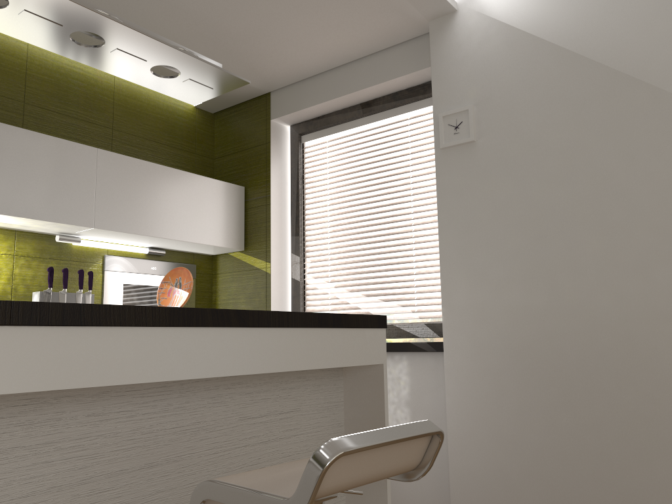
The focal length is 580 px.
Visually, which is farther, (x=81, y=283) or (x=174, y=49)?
(x=81, y=283)

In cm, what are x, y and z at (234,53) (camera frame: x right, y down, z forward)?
(-58, -113, 333)

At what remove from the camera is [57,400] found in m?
1.50

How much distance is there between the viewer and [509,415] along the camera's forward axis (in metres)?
2.55

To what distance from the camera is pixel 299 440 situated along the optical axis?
2207 millimetres

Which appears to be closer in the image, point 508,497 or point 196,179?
point 508,497

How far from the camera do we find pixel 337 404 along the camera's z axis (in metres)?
2.41

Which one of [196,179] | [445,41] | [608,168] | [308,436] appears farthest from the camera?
[196,179]

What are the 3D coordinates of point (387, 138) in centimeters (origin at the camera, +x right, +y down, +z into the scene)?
(115, -254, 1303)

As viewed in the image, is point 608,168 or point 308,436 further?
point 608,168

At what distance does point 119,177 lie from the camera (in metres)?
3.16

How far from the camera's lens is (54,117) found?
325 cm

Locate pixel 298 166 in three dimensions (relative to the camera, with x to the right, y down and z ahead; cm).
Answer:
(-25, -57, 386)

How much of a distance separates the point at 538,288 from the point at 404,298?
3.00 feet

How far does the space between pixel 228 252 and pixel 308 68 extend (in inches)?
52.2

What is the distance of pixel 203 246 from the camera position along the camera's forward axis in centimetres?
365

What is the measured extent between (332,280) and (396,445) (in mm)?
2413

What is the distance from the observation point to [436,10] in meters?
2.92

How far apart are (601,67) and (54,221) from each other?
2.61 metres

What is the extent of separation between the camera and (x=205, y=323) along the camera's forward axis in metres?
1.65

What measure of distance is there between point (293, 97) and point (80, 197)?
1470 millimetres

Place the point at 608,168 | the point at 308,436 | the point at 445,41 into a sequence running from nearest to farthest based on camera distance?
the point at 308,436
the point at 608,168
the point at 445,41

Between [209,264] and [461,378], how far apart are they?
6.64ft
